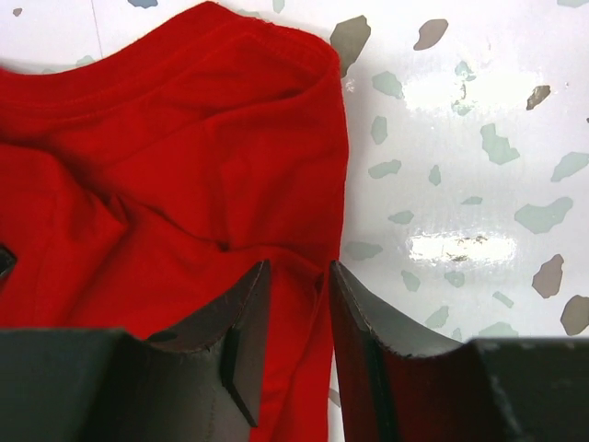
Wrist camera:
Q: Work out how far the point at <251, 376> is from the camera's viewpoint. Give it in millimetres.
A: Depth: 94 millimetres.
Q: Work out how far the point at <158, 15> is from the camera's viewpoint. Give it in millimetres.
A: Depth: 154 millimetres.
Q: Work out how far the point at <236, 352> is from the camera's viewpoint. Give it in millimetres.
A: Depth: 73 millimetres.
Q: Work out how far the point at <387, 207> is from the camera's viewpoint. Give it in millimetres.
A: Depth: 163 millimetres.
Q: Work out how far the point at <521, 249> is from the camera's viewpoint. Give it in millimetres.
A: Depth: 158 millimetres.
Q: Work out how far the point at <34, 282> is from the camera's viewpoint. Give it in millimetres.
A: Depth: 189 millimetres.
